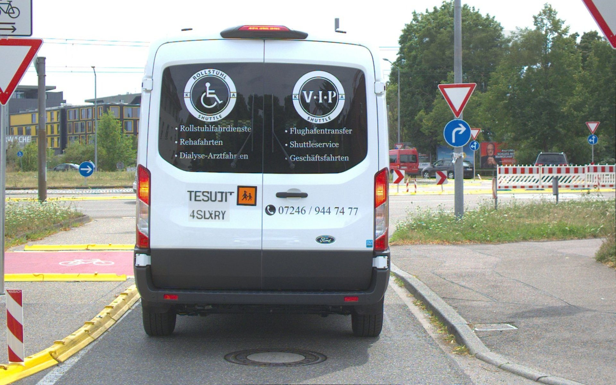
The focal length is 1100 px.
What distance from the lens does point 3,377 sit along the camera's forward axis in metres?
7.23

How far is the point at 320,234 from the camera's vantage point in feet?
26.1

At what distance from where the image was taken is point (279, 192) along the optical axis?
798 centimetres

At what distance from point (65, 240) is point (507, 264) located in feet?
27.3

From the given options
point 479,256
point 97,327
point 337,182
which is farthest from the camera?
point 479,256

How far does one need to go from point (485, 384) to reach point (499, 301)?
11.3 feet

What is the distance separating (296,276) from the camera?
7910mm

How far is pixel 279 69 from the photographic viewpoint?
801cm

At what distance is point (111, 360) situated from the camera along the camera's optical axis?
323 inches

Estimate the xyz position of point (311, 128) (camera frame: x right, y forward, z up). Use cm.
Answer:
(4, 799, 43)

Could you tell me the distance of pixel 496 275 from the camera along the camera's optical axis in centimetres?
1359

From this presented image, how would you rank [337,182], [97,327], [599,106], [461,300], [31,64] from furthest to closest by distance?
1. [599,106]
2. [31,64]
3. [461,300]
4. [97,327]
5. [337,182]

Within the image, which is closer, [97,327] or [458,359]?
[458,359]

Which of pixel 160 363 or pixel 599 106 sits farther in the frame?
pixel 599 106

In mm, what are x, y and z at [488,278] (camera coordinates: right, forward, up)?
(2183, 13159, -1067)

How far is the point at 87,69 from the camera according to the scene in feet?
39.5

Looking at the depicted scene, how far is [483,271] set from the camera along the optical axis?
1430 cm

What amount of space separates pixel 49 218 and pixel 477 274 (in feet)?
37.2

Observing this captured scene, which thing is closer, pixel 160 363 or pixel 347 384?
pixel 347 384

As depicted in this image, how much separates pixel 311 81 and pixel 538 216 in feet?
58.5

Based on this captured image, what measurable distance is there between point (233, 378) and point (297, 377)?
1.45ft

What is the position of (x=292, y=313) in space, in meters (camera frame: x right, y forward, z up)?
(-0.11, 9.05, -1.03)

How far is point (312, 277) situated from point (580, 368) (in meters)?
2.02
